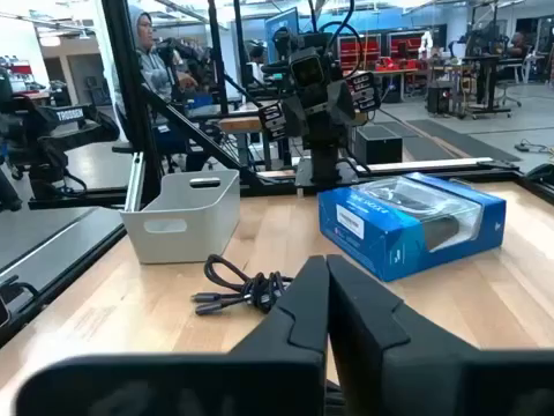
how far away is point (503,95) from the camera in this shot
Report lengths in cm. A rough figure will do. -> 517 centimeters
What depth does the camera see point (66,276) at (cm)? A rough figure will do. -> 53 centimeters
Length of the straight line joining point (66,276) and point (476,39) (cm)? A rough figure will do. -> 579 centimeters
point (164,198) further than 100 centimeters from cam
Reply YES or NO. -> NO
